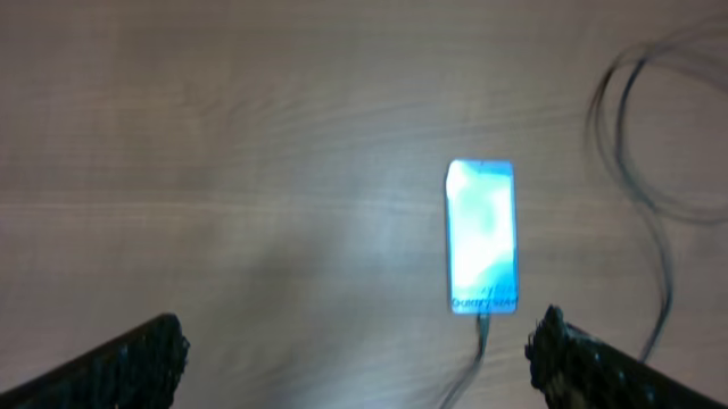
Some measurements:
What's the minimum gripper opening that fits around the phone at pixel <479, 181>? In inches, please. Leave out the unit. 3
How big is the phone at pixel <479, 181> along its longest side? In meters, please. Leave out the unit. 0.17
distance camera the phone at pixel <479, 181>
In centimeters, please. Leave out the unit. 42
